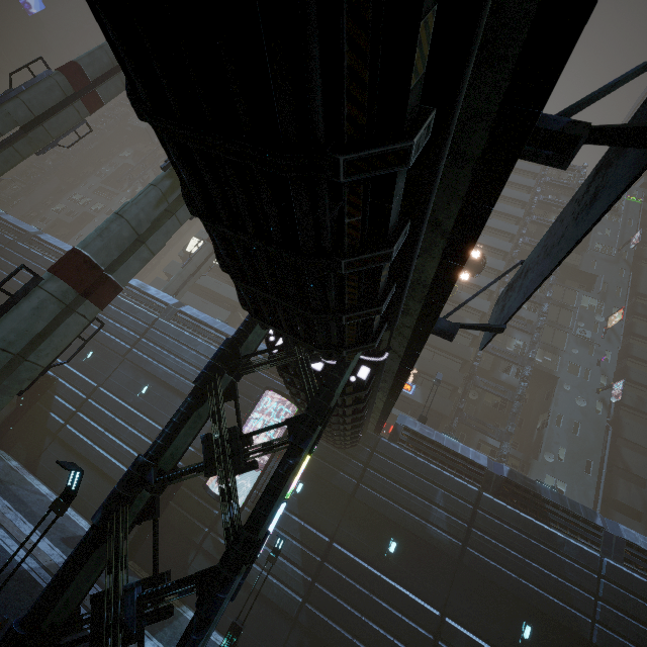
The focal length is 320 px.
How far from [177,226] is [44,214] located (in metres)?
56.5

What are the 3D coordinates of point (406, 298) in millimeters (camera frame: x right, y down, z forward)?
(1826, -542, 7082)

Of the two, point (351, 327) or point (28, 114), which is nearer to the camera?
point (351, 327)

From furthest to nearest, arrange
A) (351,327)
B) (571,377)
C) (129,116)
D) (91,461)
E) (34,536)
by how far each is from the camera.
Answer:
(129,116)
(571,377)
(91,461)
(34,536)
(351,327)

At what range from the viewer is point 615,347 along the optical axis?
112ft

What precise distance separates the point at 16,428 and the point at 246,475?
52.0 feet

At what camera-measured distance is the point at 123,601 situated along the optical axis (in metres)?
5.58

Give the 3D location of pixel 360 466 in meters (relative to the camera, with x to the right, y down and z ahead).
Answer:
(2.12, 8.21, 18.56)

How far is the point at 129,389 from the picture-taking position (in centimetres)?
2194

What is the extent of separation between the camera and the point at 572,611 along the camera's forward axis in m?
15.1

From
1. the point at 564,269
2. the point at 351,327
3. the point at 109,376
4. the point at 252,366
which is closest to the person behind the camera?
the point at 351,327

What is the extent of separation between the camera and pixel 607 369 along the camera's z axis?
108 ft

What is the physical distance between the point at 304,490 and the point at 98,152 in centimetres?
6967

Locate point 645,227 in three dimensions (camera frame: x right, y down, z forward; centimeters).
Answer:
(4345, -1289, 4366)

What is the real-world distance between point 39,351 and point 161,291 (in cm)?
1713

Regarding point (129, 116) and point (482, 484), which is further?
point (129, 116)

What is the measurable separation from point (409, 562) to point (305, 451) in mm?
13976

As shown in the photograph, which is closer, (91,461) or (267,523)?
(267,523)

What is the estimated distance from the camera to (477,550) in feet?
53.9

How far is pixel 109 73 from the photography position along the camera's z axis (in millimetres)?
18344

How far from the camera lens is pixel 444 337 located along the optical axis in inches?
303

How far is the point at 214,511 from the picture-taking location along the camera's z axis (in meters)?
18.0

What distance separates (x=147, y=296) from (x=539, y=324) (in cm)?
3728
